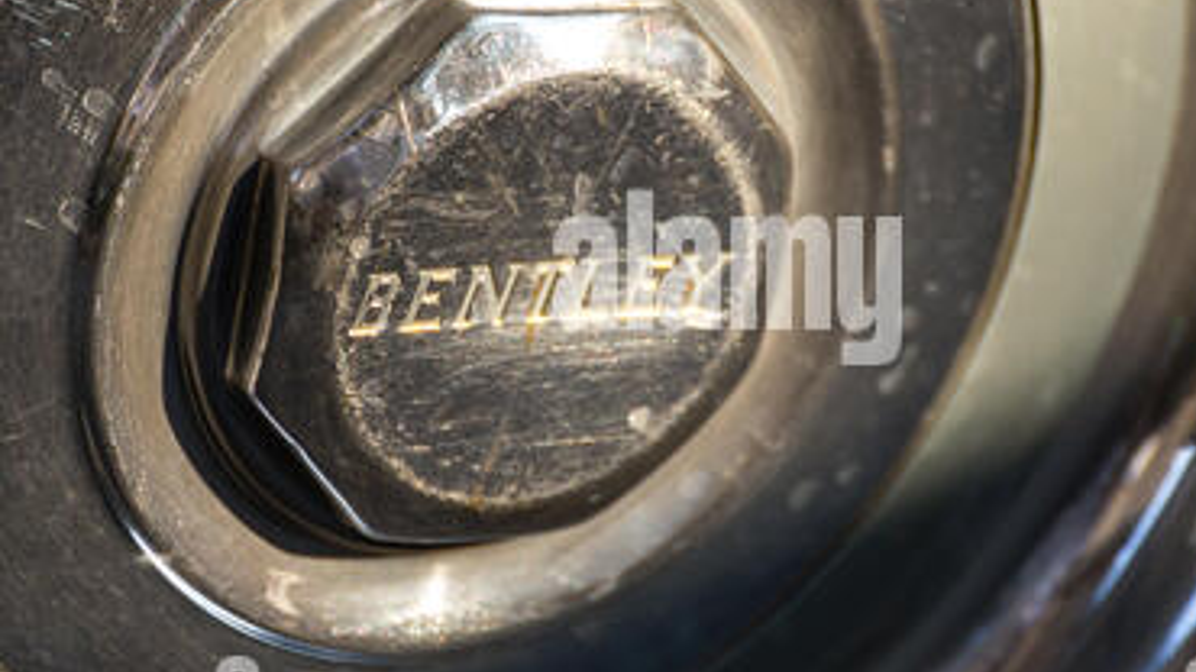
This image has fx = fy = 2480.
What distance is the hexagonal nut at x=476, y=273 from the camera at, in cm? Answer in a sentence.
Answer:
The hexagonal nut at x=476, y=273 sits 30.8cm from the camera.
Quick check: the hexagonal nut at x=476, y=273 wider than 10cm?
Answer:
No.
